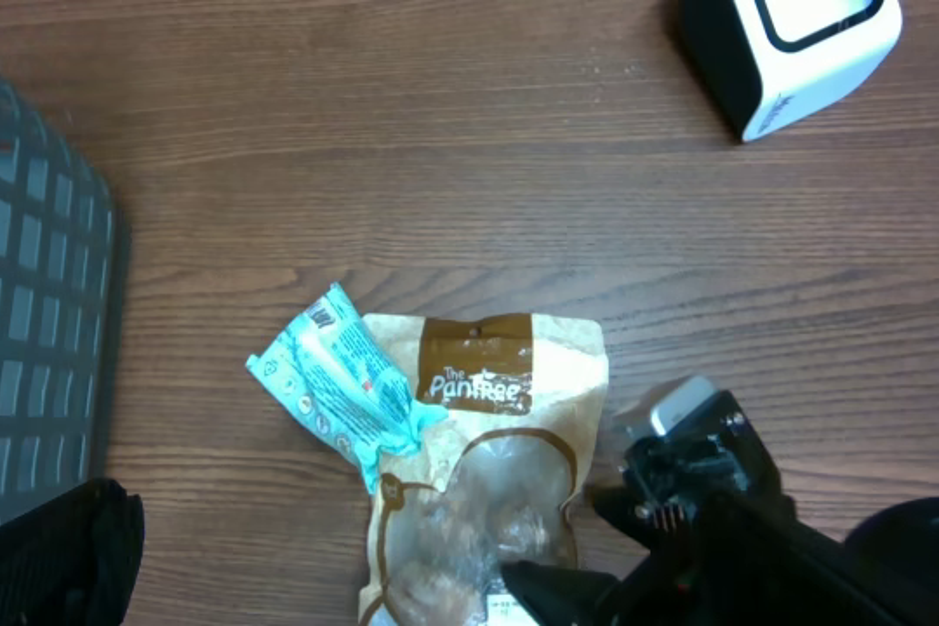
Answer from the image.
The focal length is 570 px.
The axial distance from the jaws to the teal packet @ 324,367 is 21.8 centimetres.
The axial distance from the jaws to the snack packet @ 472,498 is 17.3 centimetres.
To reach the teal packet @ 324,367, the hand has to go left.
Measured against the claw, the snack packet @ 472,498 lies right.
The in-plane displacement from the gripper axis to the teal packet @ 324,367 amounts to 4.6 centimetres left and 10.5 centimetres down.
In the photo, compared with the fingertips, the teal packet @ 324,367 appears higher.
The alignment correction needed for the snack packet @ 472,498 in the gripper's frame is 4.1 centimetres right and 16.5 centimetres down.
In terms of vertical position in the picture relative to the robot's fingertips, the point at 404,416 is further up.
